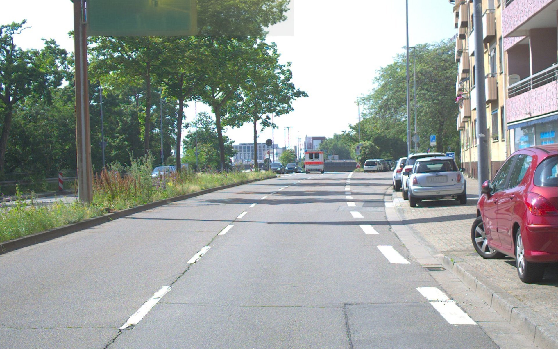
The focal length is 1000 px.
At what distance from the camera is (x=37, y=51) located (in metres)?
60.5

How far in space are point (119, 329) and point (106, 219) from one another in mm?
15848

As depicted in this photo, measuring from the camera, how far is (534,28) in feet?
110

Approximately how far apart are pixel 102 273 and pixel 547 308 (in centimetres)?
649

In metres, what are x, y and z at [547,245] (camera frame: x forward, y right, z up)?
(10.35, 2.81, -0.77)

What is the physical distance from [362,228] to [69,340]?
47.2 feet

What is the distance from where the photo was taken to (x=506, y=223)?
12.1m

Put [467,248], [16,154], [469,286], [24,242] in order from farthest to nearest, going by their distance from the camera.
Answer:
[16,154] → [24,242] → [467,248] → [469,286]

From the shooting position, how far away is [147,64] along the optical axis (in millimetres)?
40082

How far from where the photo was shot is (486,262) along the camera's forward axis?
13.6m

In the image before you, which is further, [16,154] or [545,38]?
[16,154]

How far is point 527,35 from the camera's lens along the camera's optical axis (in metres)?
34.4

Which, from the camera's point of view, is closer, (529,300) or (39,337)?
(39,337)

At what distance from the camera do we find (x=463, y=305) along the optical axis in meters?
10.6

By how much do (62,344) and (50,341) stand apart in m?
0.15

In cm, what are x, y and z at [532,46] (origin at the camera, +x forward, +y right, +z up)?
(3880, 994, 482)

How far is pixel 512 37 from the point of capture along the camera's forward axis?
39446 millimetres

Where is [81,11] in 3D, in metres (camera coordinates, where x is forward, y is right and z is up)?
(27.88, -5.47, 4.44)

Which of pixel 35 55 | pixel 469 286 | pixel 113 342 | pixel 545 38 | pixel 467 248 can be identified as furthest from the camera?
pixel 35 55

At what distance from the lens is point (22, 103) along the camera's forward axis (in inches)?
2433

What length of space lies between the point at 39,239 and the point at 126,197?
11550 mm

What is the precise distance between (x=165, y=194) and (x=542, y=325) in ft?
91.9
